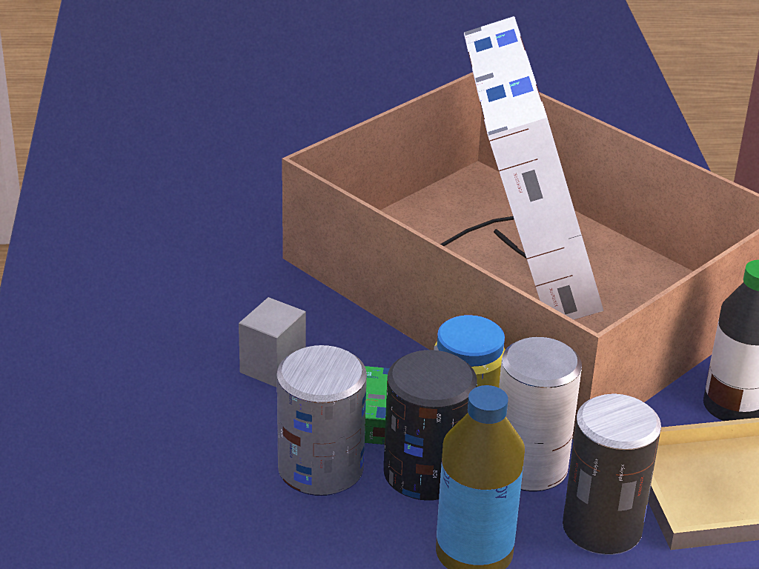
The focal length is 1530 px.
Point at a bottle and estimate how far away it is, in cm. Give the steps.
Location: (480, 485)
Edges: (441, 474), (521, 481)
Size in pixels = √((521 - 441)² + (481 - 474)²) = 80 px
Physical size ≈ 6.2 cm
Distance = focal length · physical size / size in pixels = 1530 · 6.2 / 80 = 118.6 cm
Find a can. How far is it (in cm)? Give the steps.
Location: (542, 406)
Edges: (525, 490), (545, 337)
Size in pixels = √((545 - 525)² + (490 - 337)²) = 154 px
Physical size ≈ 13.4 cm
Distance = focal length · physical size / size in pixels = 1530 · 13.4 / 154 = 133.1 cm
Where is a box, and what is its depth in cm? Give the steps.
Location: (531, 170)
Edges: (503, 181), (560, 163)
Size in pixels = √((560 - 503)² + (181 - 163)²) = 60 px
Physical size ≈ 5.2 cm
Distance = focal length · physical size / size in pixels = 1530 · 5.2 / 60 = 132.6 cm
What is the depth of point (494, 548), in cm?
120.5
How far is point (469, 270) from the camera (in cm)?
137.5
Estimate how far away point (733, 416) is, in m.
1.383
